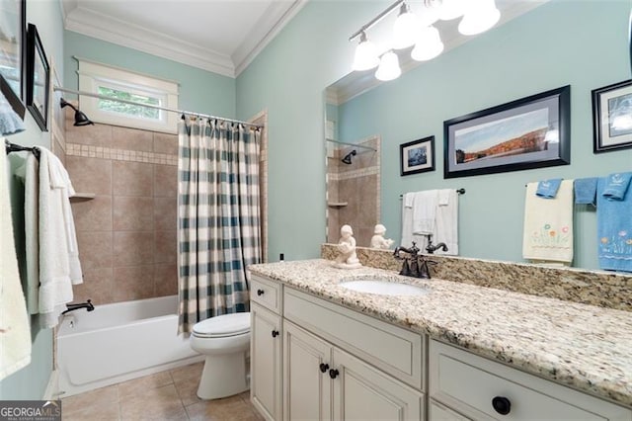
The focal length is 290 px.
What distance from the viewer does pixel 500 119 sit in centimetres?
111

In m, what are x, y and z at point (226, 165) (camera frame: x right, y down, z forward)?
(-0.77, -0.39, 2.46)

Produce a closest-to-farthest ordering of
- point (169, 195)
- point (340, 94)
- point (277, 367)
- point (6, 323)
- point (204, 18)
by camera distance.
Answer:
point (6, 323), point (277, 367), point (340, 94), point (204, 18), point (169, 195)

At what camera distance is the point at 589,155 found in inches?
35.0

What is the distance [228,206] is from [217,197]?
0.13 metres

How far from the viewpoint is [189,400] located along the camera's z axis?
1.83 m

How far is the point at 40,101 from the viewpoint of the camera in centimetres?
143

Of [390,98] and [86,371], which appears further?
[86,371]

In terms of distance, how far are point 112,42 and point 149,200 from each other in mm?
1430

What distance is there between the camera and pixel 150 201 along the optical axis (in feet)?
9.12

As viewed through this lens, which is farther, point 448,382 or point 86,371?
point 86,371

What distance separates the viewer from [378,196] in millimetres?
1573

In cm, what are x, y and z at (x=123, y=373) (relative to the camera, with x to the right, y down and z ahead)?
(-136, 115, 203)

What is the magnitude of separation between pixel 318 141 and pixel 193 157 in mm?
1077

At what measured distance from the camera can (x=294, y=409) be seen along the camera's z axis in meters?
1.28

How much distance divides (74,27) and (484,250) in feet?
11.2

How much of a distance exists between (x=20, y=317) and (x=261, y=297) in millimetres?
980

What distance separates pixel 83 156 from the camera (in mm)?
2488

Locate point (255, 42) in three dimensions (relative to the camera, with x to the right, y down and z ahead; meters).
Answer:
(-0.56, -1.54, 2.64)

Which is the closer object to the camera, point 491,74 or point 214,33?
point 491,74

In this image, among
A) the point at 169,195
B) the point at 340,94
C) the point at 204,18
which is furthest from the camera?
the point at 169,195

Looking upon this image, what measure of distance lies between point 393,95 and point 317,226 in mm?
942

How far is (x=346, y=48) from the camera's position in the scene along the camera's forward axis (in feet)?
5.64
